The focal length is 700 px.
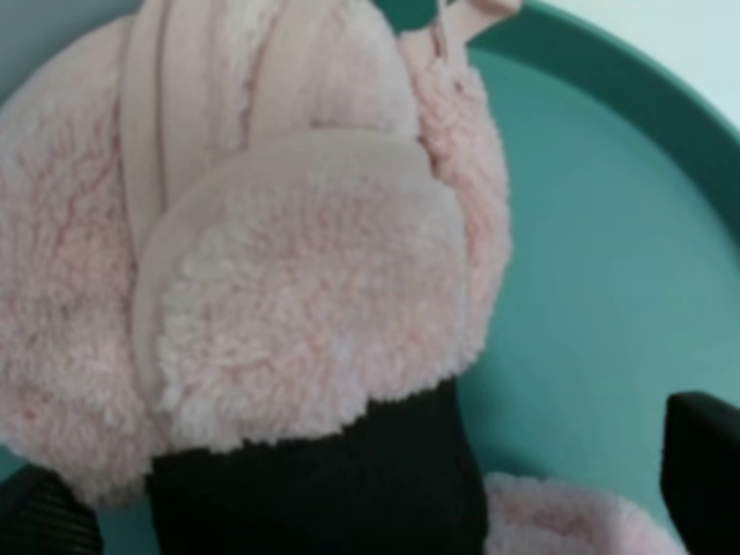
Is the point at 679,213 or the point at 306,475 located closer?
the point at 306,475

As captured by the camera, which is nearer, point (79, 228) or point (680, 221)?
point (79, 228)

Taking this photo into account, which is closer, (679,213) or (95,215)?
(95,215)

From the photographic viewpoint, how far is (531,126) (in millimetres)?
152

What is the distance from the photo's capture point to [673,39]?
15.8cm

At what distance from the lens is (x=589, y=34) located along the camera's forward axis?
0.482 ft

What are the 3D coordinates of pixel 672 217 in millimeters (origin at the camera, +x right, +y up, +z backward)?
(64, 12, -151)

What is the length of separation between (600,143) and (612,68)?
1.6cm

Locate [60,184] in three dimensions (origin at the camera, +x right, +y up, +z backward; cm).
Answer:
(-4.6, 1.3, -10.5)

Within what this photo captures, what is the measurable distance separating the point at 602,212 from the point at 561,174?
12 millimetres

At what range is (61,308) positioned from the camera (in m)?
0.10

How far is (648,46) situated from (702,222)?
41mm

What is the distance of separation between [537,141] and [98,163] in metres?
0.09

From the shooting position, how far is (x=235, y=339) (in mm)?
97

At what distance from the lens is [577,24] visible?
14.6 centimetres

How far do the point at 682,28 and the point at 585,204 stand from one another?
0.05m

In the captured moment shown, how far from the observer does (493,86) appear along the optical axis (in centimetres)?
15.3

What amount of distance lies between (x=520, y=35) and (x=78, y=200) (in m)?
0.10

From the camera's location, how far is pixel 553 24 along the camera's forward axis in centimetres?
14.7

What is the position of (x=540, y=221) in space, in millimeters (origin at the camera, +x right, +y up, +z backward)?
(36, 11, -150)

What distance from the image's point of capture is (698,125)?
148 mm
